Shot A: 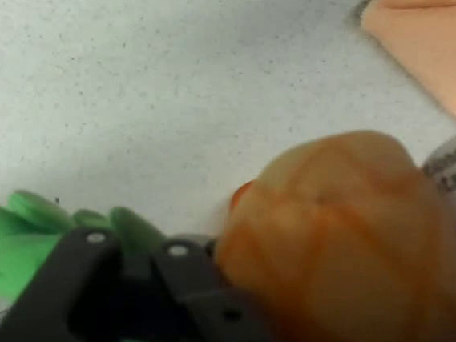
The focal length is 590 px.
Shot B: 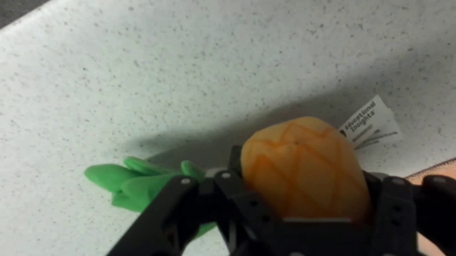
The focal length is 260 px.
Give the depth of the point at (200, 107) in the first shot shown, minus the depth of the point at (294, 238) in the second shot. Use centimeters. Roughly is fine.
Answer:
32
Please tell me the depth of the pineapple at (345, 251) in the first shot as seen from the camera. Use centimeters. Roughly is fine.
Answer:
11
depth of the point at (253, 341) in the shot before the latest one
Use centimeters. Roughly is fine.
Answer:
9
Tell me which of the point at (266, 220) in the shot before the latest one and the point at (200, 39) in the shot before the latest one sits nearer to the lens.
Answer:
point at (266, 220) in the shot before the latest one
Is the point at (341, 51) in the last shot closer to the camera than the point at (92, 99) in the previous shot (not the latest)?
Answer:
Yes
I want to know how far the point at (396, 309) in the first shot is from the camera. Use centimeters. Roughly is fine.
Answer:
11
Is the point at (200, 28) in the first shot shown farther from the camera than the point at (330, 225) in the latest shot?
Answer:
Yes
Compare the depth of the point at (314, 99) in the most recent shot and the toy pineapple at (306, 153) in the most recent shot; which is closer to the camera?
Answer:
toy pineapple at (306, 153) in the most recent shot
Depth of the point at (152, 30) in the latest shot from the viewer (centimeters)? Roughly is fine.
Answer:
14
